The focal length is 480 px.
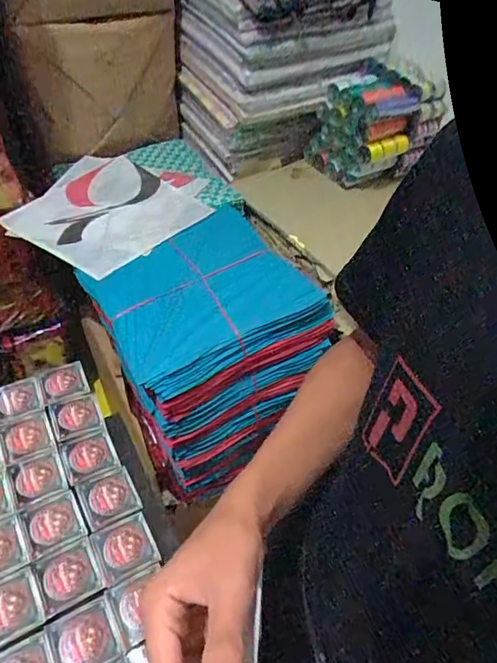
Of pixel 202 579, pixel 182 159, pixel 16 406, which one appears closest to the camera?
pixel 202 579

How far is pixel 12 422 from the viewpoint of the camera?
23.62 inches

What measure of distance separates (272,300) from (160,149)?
1.979 ft

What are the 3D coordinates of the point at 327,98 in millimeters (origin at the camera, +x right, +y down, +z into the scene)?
(184, -542, 1112)

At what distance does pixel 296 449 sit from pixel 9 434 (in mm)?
380

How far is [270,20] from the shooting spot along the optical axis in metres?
0.96

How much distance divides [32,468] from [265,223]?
2.611ft

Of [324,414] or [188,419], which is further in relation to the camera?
[188,419]

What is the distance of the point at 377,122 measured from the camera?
102.8 centimetres

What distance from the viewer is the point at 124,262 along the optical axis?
93.5 centimetres

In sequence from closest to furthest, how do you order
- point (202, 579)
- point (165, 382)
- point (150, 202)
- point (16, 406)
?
1. point (202, 579)
2. point (16, 406)
3. point (165, 382)
4. point (150, 202)

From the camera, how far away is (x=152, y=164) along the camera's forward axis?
1.17 metres

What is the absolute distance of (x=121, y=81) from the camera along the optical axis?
1.11 meters

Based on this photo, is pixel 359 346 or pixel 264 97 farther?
pixel 264 97

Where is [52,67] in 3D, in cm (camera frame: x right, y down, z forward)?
(-40.3, -54.3, 98.2)

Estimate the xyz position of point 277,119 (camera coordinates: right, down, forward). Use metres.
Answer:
(0.068, -0.497, 1.121)

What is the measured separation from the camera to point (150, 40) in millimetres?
1077

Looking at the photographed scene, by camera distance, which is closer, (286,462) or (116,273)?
(286,462)

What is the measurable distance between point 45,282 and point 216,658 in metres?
1.14

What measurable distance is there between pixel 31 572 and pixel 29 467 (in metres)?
0.12

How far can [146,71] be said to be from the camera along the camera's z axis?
3.808 feet

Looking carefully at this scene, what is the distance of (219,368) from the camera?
0.81m

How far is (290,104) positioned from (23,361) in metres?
0.99
